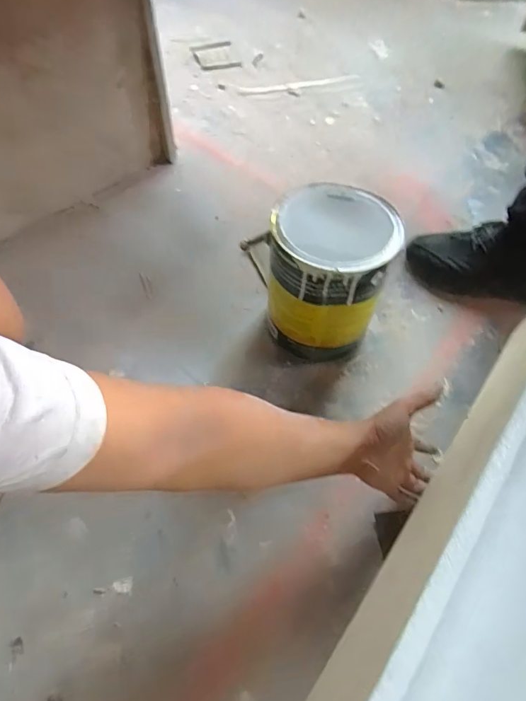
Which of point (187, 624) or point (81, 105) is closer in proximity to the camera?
point (187, 624)

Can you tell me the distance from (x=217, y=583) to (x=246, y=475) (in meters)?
0.23

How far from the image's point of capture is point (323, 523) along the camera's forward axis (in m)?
0.53

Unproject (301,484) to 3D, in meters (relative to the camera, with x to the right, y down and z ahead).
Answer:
(0.049, 0.171, 0.547)

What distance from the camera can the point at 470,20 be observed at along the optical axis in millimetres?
1366

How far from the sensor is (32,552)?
1.680ft

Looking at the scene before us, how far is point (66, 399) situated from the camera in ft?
0.77

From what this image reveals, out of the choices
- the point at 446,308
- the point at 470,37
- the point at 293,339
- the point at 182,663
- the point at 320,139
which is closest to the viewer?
the point at 182,663

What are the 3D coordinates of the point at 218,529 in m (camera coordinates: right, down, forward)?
(-0.055, 0.220, 0.529)

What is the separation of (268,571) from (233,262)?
1.634 ft

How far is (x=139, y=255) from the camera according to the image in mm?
835

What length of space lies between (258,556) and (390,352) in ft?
1.18

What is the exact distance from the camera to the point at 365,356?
2.193 ft

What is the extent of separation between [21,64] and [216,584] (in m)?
0.78

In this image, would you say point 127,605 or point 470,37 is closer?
point 127,605

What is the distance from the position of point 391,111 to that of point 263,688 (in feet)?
3.71

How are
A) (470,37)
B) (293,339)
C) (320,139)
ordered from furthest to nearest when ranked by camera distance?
(470,37) > (320,139) > (293,339)

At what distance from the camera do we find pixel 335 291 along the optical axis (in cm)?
52.2

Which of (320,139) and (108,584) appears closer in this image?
(108,584)

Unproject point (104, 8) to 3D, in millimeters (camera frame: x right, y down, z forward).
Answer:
(-215, -464, 592)

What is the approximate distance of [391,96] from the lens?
1.05m

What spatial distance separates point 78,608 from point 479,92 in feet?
4.51

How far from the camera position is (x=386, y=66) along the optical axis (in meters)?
1.15
